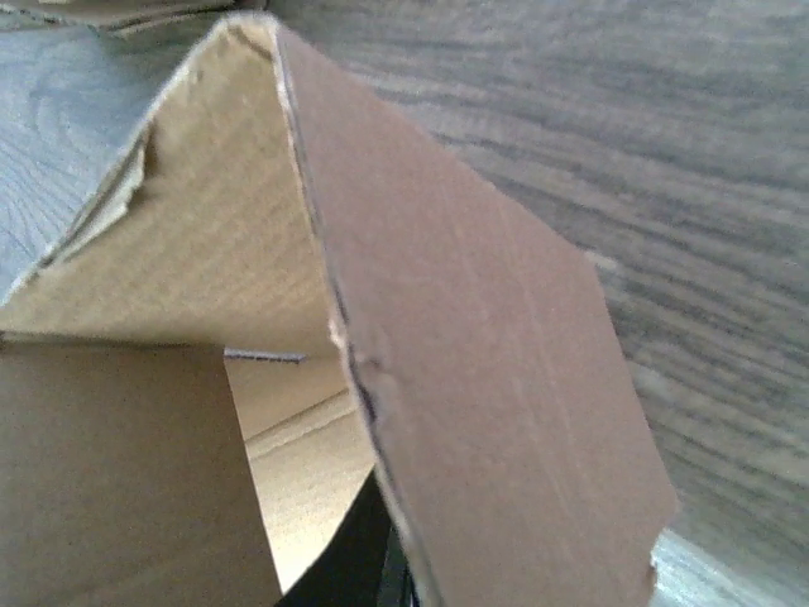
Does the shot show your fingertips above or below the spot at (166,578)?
above
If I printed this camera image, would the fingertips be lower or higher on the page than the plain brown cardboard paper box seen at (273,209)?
lower
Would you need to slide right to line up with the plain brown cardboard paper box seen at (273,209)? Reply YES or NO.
NO
